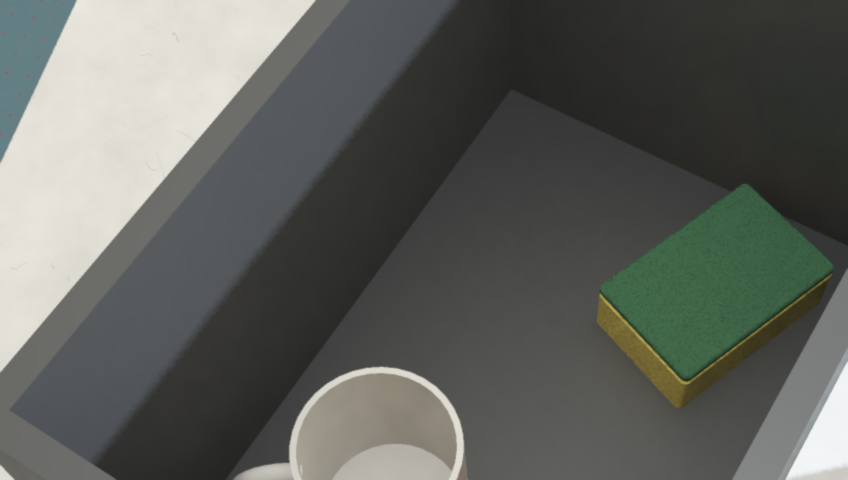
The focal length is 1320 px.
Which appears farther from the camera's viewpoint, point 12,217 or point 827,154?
point 12,217

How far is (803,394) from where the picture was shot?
46.3 cm

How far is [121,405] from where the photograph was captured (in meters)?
0.554

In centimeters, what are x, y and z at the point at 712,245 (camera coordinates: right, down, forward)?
(15.2, 0.3, 69.6)

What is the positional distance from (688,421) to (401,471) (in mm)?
152

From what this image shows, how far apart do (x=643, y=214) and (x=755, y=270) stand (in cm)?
8.9

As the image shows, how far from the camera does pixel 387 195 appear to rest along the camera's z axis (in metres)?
0.708

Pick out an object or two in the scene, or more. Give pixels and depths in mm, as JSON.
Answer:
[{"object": "sponge", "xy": [712, 294], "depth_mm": 682}]

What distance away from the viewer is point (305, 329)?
2.274ft

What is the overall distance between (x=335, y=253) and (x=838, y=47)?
267 millimetres

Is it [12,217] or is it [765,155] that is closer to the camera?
[765,155]

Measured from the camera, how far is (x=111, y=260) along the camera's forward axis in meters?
0.509

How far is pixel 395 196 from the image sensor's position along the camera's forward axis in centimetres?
71.9

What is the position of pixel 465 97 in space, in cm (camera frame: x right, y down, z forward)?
(2.3, -8.0, 74.4)

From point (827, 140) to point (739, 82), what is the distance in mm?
54

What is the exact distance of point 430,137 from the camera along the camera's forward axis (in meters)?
0.725

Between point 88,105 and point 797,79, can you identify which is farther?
point 88,105

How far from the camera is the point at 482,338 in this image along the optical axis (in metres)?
0.723
